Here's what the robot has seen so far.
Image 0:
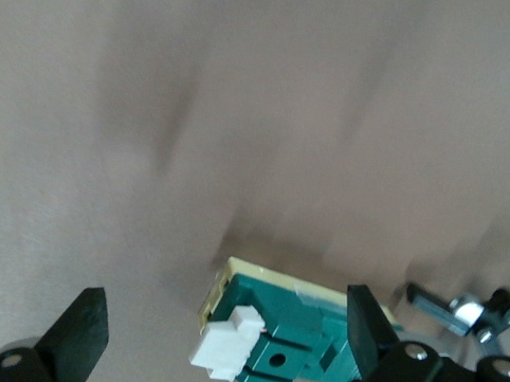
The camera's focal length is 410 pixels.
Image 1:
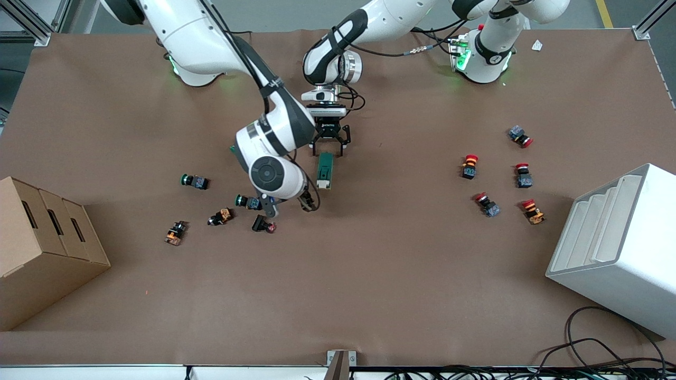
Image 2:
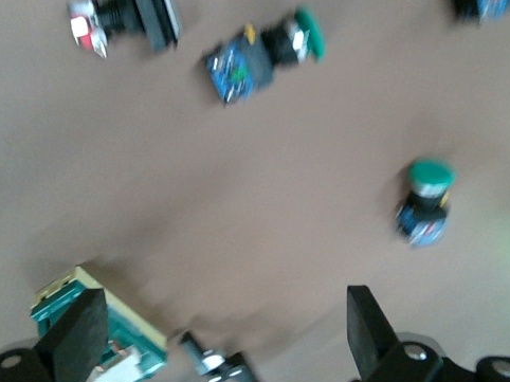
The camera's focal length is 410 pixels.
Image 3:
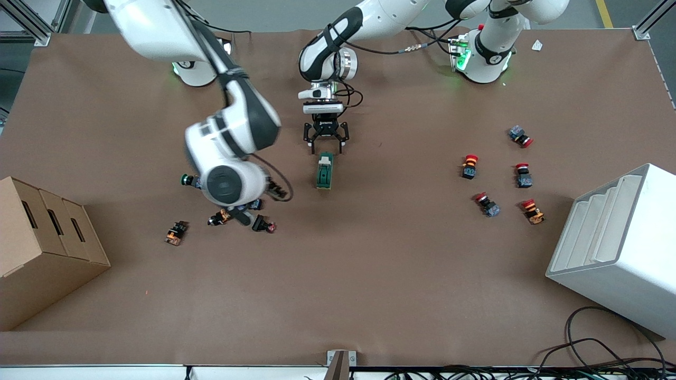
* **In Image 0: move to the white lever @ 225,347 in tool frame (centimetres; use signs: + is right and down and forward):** [-0.2, 3.8, 2.2]
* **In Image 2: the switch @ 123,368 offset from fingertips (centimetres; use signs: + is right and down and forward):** [-9.5, 14.3, 15.5]
